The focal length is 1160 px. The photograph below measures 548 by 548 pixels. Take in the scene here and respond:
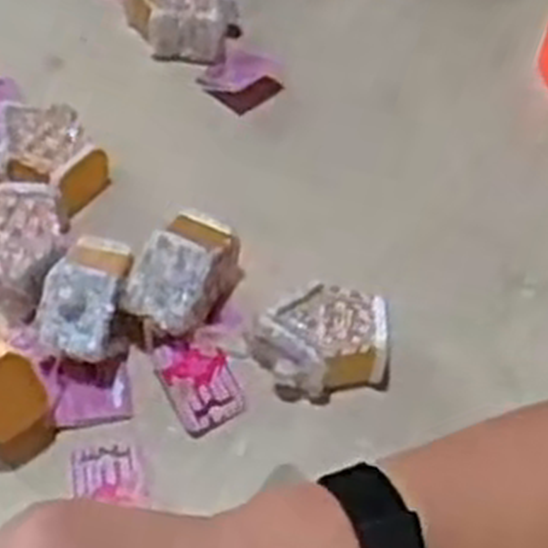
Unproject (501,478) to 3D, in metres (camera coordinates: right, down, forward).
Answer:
(0.087, 0.078, 0.438)

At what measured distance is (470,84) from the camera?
0.908 meters

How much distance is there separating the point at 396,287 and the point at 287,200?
0.101 metres

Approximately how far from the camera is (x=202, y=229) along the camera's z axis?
2.455 ft

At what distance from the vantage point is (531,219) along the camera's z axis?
83.6cm

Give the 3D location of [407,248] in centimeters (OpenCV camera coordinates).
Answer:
(9.4, -1.8, 81.9)

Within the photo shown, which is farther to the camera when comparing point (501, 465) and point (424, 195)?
point (424, 195)

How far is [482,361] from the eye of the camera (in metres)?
0.781

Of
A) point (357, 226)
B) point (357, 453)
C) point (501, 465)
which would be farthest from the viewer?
point (357, 226)

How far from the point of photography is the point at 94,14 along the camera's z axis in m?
0.933

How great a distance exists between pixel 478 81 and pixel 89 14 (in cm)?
31.1

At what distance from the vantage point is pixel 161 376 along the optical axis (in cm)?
74.3

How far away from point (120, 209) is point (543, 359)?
32.0 centimetres

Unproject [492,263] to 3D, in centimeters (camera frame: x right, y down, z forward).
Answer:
(15.5, -0.7, 81.9)

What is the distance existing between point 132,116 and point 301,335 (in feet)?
0.758

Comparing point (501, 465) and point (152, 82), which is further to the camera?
point (152, 82)

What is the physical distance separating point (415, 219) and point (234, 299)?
0.146 m

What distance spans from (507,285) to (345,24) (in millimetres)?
268

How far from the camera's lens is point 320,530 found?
1.353 ft

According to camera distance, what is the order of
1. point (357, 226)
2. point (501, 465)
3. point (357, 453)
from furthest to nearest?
point (357, 226) → point (357, 453) → point (501, 465)

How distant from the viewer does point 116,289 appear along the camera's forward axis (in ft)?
2.383

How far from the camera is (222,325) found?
0.781 metres
